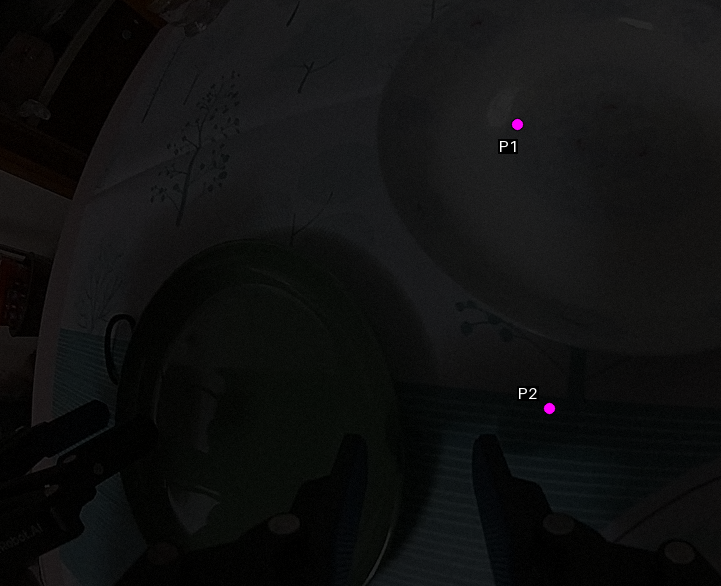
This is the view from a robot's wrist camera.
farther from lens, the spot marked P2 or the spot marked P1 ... The spot marked P1
